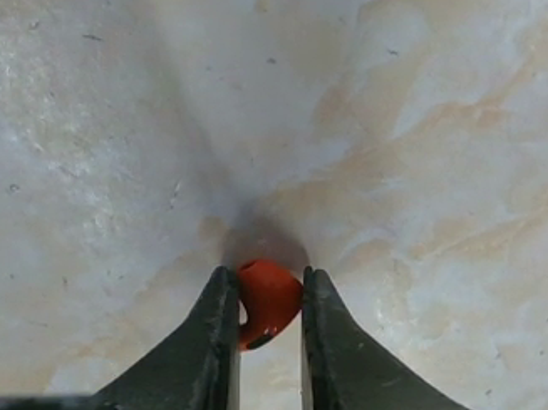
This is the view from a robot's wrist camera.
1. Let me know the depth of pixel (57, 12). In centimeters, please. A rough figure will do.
12 centimetres, roughly.
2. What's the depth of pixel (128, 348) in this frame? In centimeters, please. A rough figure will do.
Estimated at 16 centimetres.
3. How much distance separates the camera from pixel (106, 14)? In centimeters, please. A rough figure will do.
Looks like 12 centimetres.
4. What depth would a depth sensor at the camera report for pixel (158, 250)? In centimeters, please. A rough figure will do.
Maybe 15 centimetres.
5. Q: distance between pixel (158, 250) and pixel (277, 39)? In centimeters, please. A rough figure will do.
~5 centimetres
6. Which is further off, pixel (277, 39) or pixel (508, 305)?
pixel (508, 305)
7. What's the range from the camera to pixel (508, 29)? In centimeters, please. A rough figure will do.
Estimated at 12 centimetres.
